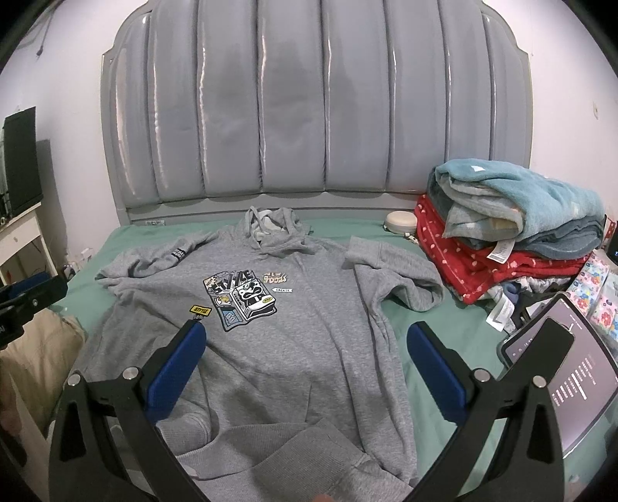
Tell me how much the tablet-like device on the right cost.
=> I can't tell its price from the photo.
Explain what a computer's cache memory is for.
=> Cache memory keeps frequently used data close to the processor so it can be reached faster.
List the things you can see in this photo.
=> There is a grey hooded top, a bed with a green sheet and padded headboard, a pile of folded fabrics, a small round white case, a tablet-like device, part of a white table and black gripper parts with blue pads.
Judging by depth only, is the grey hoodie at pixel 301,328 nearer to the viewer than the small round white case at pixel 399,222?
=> yes
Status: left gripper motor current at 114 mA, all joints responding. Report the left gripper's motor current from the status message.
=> 114 mA
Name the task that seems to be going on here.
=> Folding clothes on a bed
